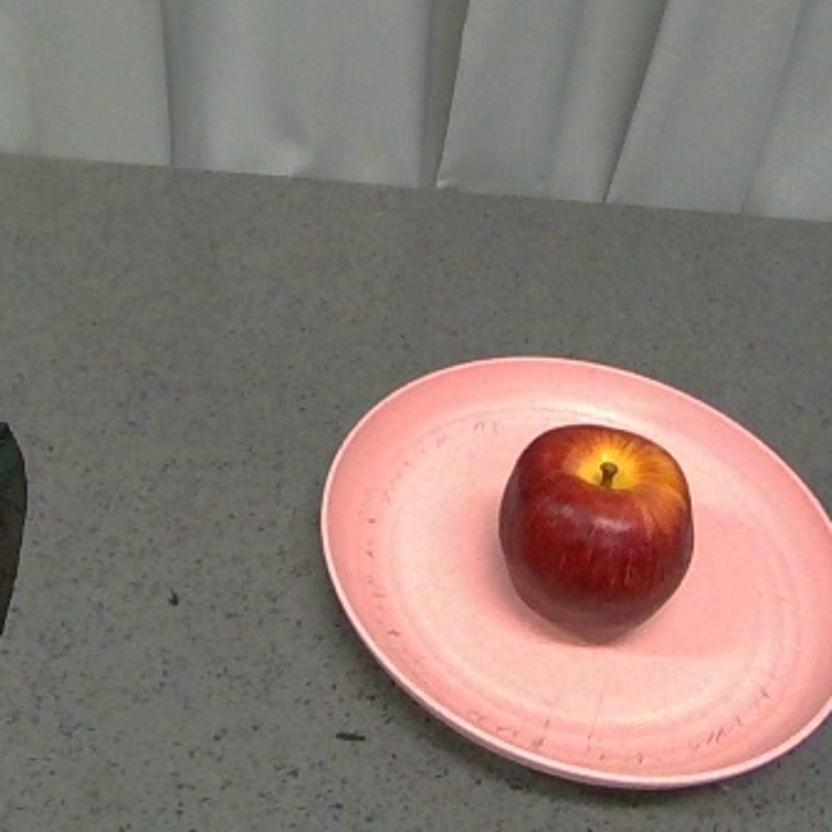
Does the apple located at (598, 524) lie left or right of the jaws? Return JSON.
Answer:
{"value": "right"}
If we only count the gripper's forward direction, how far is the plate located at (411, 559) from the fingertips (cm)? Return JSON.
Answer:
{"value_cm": 23.6}
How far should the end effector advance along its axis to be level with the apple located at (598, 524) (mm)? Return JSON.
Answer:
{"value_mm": 196}
